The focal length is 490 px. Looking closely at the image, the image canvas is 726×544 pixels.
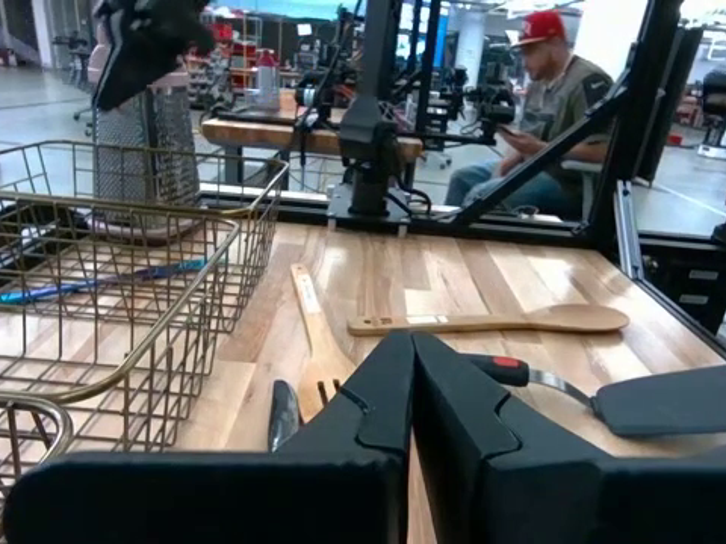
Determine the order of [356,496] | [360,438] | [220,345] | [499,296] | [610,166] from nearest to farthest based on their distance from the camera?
[356,496] < [360,438] < [220,345] < [499,296] < [610,166]

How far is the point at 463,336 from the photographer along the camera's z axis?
49.4 cm

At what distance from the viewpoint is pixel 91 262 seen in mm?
568

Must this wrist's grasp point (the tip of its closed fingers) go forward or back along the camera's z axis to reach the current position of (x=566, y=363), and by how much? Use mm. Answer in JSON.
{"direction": "forward", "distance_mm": 353}

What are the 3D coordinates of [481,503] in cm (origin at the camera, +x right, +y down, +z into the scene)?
(1.5, 2.9, 6.0)

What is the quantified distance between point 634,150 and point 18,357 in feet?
2.72

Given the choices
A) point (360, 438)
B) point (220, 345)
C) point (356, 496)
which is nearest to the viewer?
point (356, 496)

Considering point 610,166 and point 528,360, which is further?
point 610,166

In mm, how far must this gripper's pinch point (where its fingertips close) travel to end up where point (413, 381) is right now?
27

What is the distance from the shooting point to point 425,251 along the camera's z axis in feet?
2.39

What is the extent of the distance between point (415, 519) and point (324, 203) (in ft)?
2.08

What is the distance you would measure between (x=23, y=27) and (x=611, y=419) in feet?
20.65

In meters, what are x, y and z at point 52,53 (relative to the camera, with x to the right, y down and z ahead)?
(-3.154, -2.219, 4.982)

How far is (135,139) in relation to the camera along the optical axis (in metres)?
0.60

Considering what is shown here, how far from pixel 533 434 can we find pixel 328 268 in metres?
0.58

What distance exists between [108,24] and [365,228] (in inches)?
18.03

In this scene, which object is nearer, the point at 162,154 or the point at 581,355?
the point at 581,355

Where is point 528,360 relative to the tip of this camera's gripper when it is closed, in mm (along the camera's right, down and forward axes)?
(146, 64, 354)

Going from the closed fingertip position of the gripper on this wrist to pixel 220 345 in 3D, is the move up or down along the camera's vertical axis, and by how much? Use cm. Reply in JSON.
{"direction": "down", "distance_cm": 4.6}

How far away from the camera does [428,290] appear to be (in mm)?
598

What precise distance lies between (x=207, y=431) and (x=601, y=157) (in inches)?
29.31

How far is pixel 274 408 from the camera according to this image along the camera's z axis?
0.35m

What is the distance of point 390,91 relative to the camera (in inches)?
28.78

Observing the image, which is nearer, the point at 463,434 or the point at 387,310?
the point at 463,434

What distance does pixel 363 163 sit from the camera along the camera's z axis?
0.75 metres

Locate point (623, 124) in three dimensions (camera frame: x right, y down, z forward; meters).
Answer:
(0.398, -0.224, 0.739)

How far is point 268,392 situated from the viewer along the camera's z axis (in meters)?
0.39
